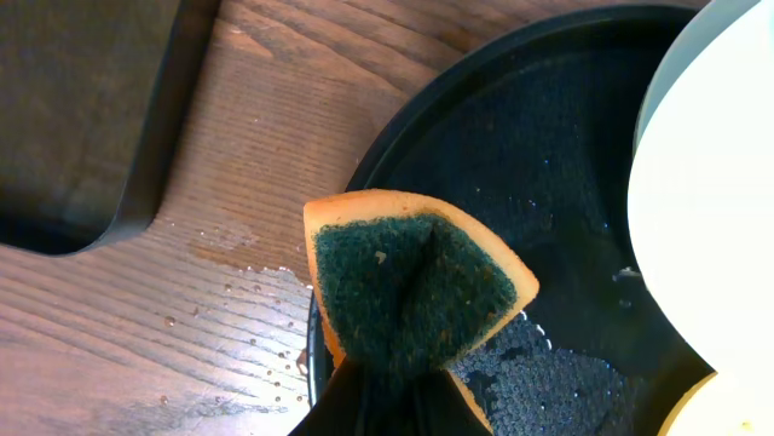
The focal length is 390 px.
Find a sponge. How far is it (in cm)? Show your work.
Pixel: (426, 284)
Endpoints: (403, 193), (444, 366)
Size in pixels = √((444 − 403)² + (366 − 193)²) = 178 px
Physical size ≈ 3.7 cm
Distance from the camera = focal length × physical size / size in pixels = 390 × 3.7 / 178 = 8.1 cm
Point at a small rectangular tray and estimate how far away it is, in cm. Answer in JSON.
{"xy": [103, 58], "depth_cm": 21.1}
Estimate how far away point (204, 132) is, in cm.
21.3
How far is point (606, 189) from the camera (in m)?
0.219
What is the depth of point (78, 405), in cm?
20.1
